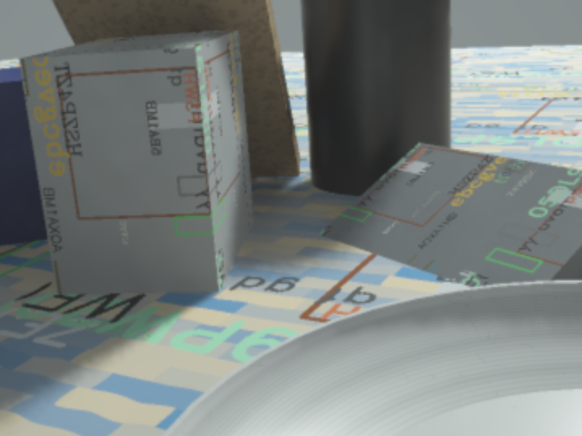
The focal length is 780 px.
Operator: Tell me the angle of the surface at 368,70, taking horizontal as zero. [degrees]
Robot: 90°
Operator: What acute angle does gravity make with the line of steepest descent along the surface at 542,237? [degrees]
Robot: 65°
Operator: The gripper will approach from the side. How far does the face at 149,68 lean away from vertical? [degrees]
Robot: 0°
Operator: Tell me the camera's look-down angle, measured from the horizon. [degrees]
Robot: 17°
